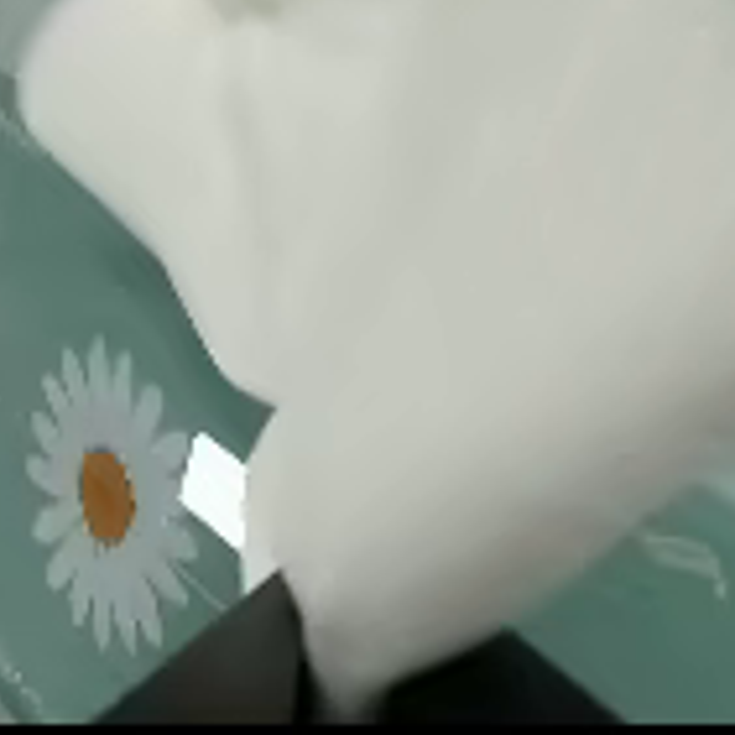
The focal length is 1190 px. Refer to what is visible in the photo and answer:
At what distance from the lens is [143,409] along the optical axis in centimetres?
46.3

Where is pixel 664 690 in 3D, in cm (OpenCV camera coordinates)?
(7.6, 8.3, 30.9)

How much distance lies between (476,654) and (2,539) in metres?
0.448

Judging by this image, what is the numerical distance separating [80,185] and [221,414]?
116 mm

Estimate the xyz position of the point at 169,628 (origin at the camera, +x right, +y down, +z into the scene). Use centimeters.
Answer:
(-7.7, 10.1, 46.3)

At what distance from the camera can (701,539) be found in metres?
0.296

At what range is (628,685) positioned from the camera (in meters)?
0.317

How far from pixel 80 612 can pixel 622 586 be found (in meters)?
0.277

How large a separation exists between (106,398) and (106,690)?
0.125m

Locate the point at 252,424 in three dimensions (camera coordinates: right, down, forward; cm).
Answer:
(-4.0, 2.0, 41.3)

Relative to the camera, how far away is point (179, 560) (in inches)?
17.90

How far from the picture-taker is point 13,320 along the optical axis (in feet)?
1.737

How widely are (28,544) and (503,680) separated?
1.422 feet

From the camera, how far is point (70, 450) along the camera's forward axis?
50.5 centimetres

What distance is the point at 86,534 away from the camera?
1.648ft

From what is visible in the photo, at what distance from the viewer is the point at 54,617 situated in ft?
1.728

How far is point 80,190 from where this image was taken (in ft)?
1.555

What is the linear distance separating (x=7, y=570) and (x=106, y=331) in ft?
0.488
